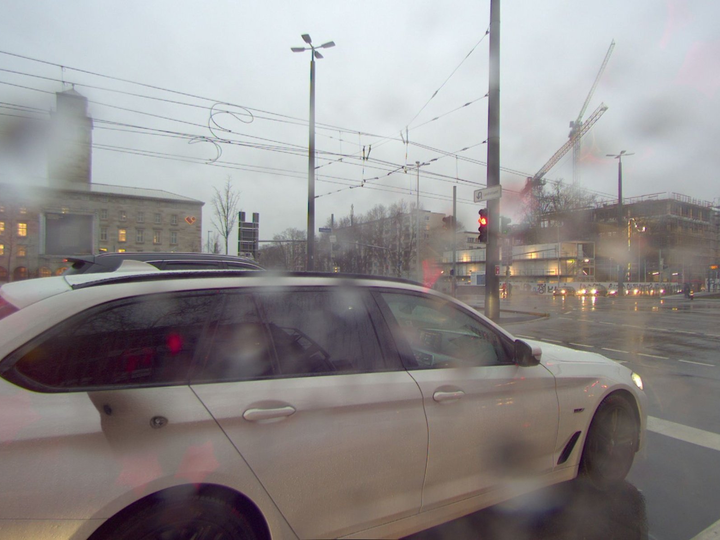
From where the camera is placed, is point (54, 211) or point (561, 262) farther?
point (561, 262)

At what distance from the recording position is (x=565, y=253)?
73490 millimetres

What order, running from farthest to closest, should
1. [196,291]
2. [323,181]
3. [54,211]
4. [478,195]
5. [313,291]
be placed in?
[54,211]
[323,181]
[478,195]
[313,291]
[196,291]

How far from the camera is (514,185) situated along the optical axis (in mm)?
14356

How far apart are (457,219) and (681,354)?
8.19 m

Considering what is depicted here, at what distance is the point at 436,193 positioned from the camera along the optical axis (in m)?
15.3

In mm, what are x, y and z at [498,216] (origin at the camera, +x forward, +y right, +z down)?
(14586, 4549, -1684)

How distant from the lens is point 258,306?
2.13 metres

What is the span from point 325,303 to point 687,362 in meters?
7.79

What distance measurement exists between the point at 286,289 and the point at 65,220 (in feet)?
177

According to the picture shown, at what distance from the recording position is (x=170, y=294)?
1802 mm

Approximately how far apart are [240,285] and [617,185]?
175 ft

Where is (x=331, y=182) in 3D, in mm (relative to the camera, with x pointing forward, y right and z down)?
(23055, -1487, -4396)

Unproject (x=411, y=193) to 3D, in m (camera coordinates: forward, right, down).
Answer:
(15.43, 1.78, -2.56)

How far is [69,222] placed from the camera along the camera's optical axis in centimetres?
4653

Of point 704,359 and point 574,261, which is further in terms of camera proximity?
point 574,261

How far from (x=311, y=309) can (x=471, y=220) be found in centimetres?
1350

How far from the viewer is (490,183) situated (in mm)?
14626

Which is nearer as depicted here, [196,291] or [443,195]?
[196,291]

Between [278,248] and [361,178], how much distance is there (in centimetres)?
1934

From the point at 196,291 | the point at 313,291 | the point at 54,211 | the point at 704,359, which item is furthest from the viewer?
the point at 54,211

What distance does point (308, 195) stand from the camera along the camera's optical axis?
75.8 ft

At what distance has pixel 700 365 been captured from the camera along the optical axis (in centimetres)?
729
